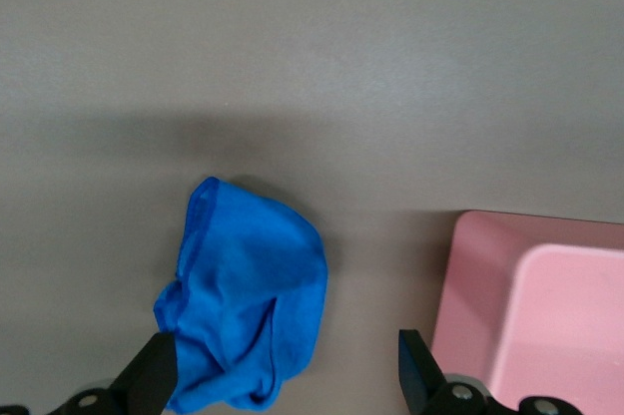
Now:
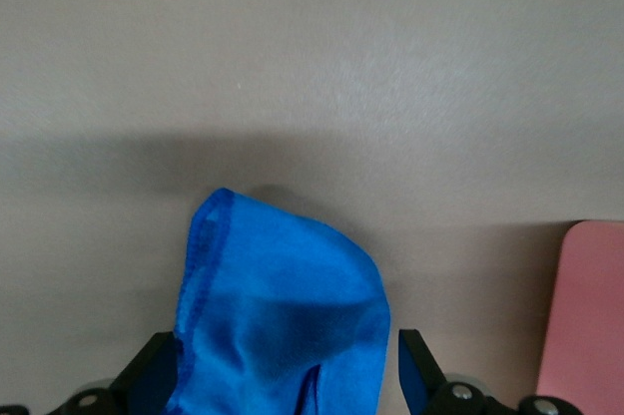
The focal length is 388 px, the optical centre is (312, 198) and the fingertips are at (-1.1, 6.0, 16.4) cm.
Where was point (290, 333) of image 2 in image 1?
[253, 277]
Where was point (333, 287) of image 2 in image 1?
[285, 248]
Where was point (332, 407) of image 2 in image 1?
[285, 333]
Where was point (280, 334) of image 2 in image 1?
[247, 278]
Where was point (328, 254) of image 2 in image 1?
[283, 225]
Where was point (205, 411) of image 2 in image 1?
[195, 330]
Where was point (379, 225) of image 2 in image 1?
[323, 206]
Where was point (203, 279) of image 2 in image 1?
[196, 239]
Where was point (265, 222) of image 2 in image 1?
[240, 201]
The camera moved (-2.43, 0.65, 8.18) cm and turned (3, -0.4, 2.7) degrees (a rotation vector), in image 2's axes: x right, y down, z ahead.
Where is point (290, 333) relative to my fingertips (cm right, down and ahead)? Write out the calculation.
Match in image 1: (253, 277)
Lens distortion: small
With the camera's turn undone = (253, 277) rotated by (-3, 0.4, -2.7) degrees = (259, 301)
Shift in y = 301 - 333 = -32 px
Pixels from centre = 301 - 198 = 103 px
Depth = (focal length · move down - pixels from centre · move ahead) / shift = (388 · 0.65 - 103 · 8.18) / (-32) = (252.2 - 842.54) / (-32) = -590.34 / (-32) = 18.4 cm
Right of the camera = (x - centre x) · depth / focal length = (290 - 312) · 18.4 / 388 = -1.0 cm
Down from the camera = (y - centre y) · depth / focal length = (333 - 198) · 18.4 / 388 = 6.4 cm
Offset = (right, down, depth) - fingertips = (-1.0, 6.4, 18.4) - (-1.1, 6.0, 16.4) = (0.1, 0.4, 2.0) cm
Between the fingers? no
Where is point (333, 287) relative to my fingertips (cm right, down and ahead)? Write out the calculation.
Match in image 1: (285, 248)
Lens distortion: small
With the camera's turn undone = (285, 248) rotated by (-3, 0.4, -2.7) degrees = (290, 270)
Shift in x = 290 - 333 = -43 px
Pixels from centre = 290 - 312 = -22 px
Depth = (focal length · move right - pixels from centre · move ahead) / shift = (388 · (-2.43) - (-22) · 8.18) / (-43) = (-942.84 - (-179.96)) / (-43) = -762.88 / (-43) = 17.7 cm
Right of the camera = (x - centre x) · depth / focal length = (333 - 312) · 17.7 / 388 = 1.0 cm
Down from the camera = (y - centre y) · depth / focal length = (287 - 198) · 17.7 / 388 = 4.1 cm
Offset = (right, down, depth) - fingertips = (1.0, 4.1, 17.7) - (-1.1, 6.0, 16.4) = (2.1, -1.9, 1.3) cm
Between the fingers? no
